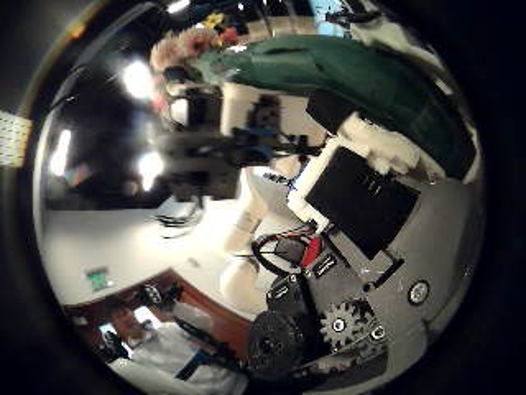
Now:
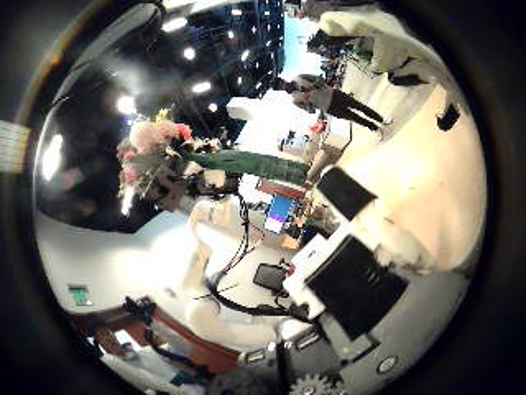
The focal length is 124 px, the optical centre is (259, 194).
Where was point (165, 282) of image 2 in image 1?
[188, 252]
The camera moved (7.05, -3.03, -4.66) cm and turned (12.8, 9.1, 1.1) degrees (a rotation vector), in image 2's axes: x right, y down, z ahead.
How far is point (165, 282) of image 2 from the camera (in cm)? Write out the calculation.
Same point in image 1: (188, 252)
Lens distortion: too large to triangulate
Depth ≈ 122.2 cm
